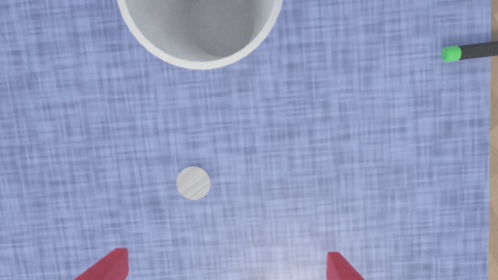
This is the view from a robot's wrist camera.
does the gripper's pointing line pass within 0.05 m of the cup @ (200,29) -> no
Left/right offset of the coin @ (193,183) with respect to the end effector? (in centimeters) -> Just about 3.2 cm to the left.
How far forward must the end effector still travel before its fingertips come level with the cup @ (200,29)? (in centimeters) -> 11.3 cm forward.
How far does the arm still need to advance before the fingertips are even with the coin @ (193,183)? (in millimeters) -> Looks like 111 mm.
